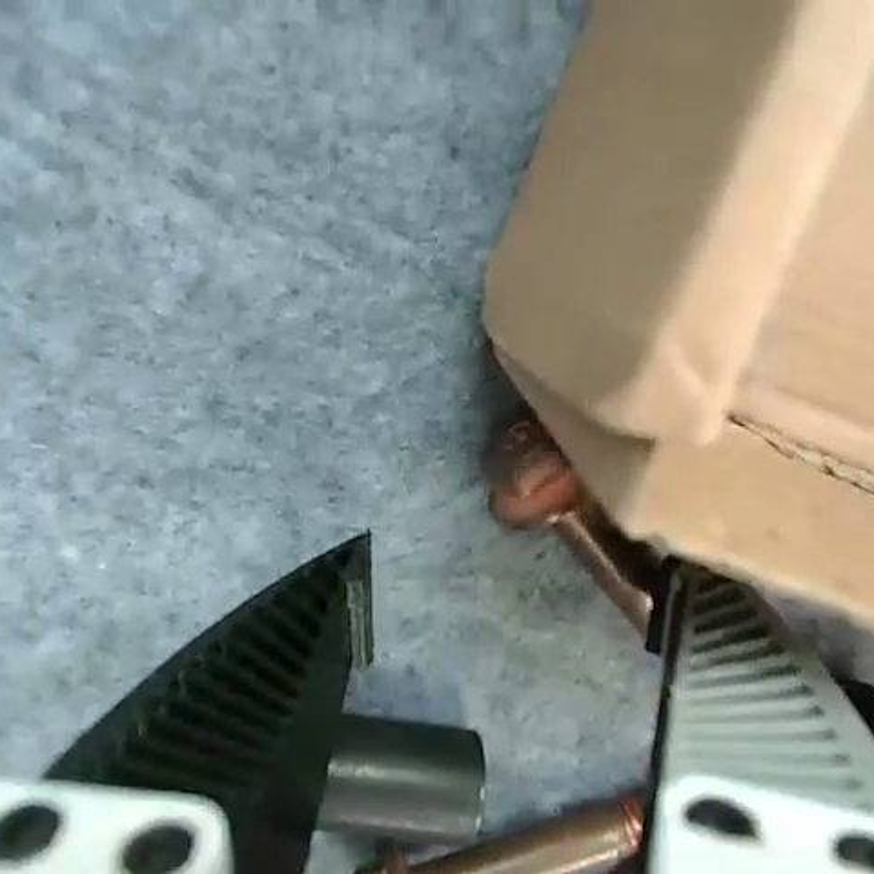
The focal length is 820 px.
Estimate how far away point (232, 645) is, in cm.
10.2
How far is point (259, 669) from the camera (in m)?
0.10
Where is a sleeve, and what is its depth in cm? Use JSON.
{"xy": [405, 782], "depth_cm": 12.7}
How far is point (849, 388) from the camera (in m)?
0.13
